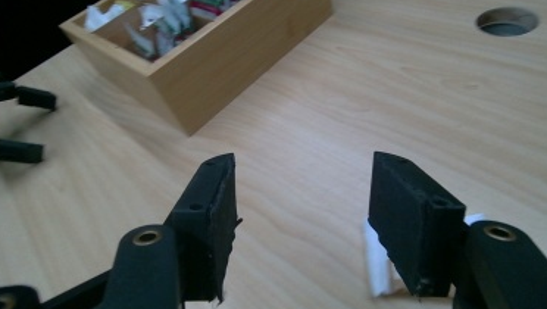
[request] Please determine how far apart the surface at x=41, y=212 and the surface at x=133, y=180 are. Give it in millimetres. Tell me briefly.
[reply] Approximately 93mm.
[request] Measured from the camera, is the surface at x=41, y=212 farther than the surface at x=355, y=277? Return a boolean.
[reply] true
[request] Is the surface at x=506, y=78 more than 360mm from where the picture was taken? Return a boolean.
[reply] false
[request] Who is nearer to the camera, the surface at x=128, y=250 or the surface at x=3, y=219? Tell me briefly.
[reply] The surface at x=128, y=250, I think.
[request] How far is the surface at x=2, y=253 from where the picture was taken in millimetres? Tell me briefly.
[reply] 279mm or so.
